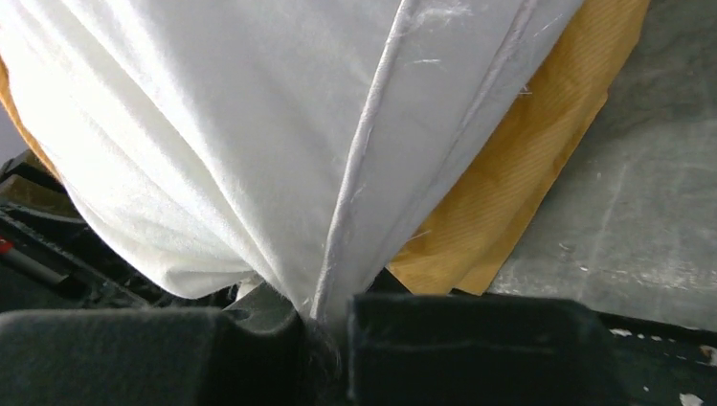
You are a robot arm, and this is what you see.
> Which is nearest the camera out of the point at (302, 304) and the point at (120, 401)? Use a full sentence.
Of the two, the point at (302, 304) and the point at (120, 401), the one nearest the camera is the point at (120, 401).
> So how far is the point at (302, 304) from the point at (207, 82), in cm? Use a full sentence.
As the crow flies, the point at (302, 304) to the point at (207, 82) is 5.6 centimetres.
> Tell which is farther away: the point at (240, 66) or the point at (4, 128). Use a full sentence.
Of the point at (240, 66) and the point at (4, 128), the one sitting further away is the point at (4, 128).
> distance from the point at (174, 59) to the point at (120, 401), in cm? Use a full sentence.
The actual distance between the point at (174, 59) and the point at (120, 401) is close to 8.7 centimetres.
